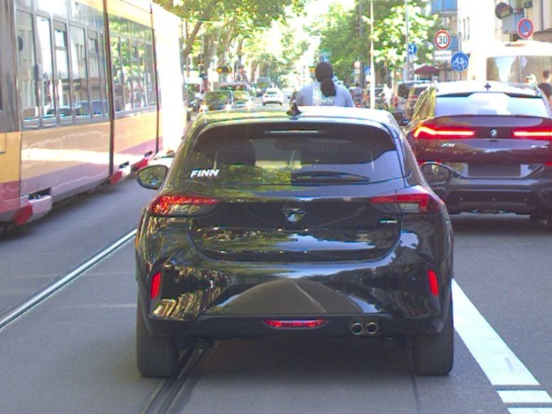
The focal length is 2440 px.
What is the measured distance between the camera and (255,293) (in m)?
12.3

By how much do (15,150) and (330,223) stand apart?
41.6 ft

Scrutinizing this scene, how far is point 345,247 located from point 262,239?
0.45 m

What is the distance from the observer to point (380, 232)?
1237cm

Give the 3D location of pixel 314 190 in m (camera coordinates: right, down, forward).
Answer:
(0.20, -0.09, 12.39)

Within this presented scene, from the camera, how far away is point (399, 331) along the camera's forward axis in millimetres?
12530

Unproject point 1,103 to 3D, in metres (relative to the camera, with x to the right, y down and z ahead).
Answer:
(-2.72, -1.02, 24.24)

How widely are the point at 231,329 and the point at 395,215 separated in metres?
1.01

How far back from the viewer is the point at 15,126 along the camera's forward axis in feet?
81.3

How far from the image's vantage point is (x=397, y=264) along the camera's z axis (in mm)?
12377

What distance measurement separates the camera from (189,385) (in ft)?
42.2

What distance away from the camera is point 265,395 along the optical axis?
12.4 metres

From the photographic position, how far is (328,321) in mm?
12214

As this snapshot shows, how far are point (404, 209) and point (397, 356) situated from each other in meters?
0.81

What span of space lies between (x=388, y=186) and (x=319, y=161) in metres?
0.41

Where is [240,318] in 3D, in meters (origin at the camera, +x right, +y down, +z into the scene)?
(-0.18, 0.56, 12.31)

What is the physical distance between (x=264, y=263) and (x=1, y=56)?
42.7 feet

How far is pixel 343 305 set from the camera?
1227 centimetres
